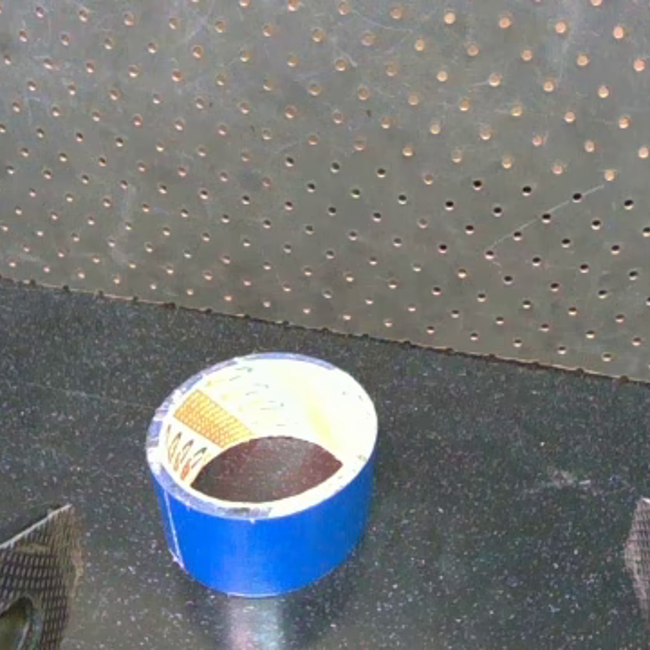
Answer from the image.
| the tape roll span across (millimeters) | 80 |
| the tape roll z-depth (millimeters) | 208 |
